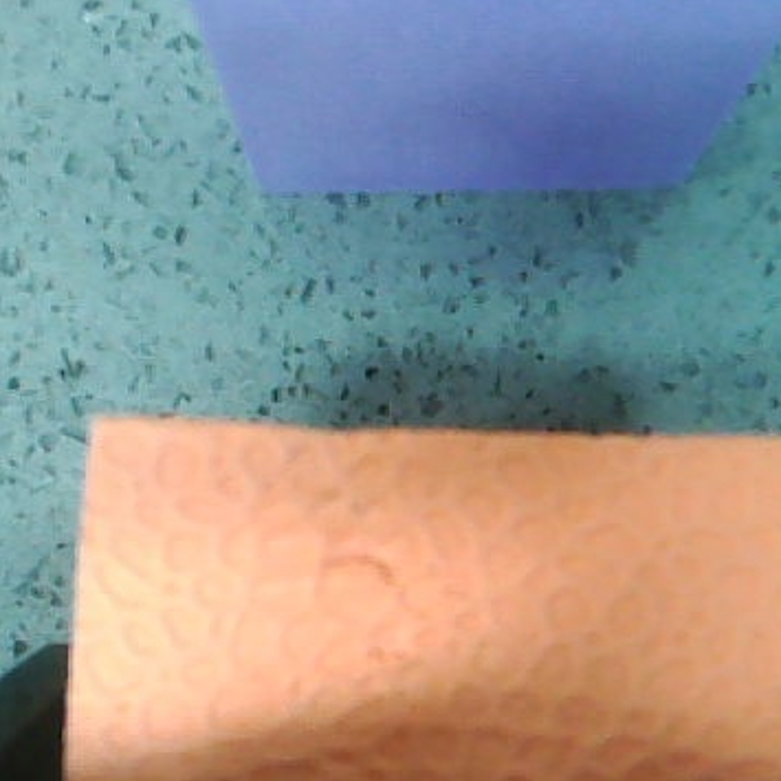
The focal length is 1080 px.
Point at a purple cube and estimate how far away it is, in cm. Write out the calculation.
Position in the image: (364, 82)
Opposite edges: (225, 85), (746, 85)
Apparent size = 746 - 225 = 521 px
Physical size ≈ 5.9 cm
Depth = focal length × physical size / apparent size = 1080 × 5.9 / 521 = 12.2 cm
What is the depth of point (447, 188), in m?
0.155
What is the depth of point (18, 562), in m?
0.150
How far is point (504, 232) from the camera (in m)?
0.156
